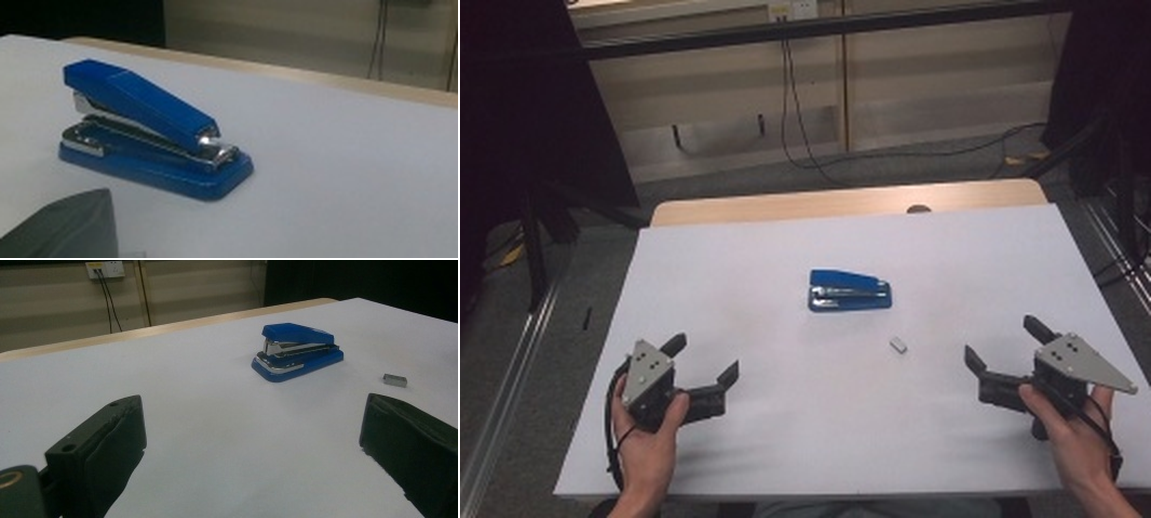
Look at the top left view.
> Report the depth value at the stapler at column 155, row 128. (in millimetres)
~297mm.
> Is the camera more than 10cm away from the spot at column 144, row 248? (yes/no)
Yes.
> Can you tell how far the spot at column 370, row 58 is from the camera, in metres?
~1.50m.
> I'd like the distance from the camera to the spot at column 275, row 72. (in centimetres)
~57cm.
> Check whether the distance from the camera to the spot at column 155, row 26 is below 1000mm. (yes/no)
No.
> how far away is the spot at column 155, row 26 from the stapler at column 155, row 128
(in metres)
~1.21m.
